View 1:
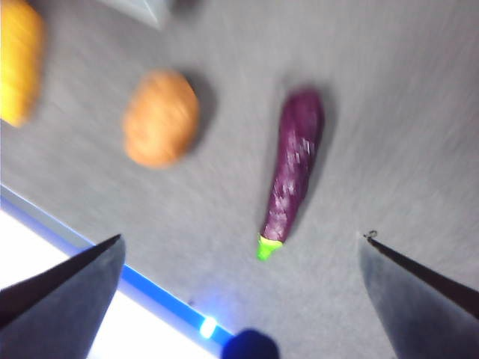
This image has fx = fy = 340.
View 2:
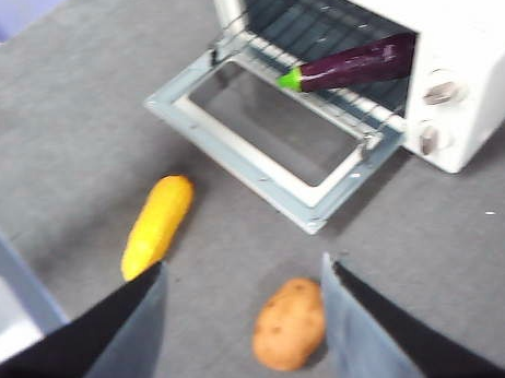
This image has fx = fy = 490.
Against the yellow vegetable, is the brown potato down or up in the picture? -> down
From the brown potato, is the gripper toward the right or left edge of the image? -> left
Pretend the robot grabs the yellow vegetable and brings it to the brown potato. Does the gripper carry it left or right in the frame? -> right
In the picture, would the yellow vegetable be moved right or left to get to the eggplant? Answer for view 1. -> right
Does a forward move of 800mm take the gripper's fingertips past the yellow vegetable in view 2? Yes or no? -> yes
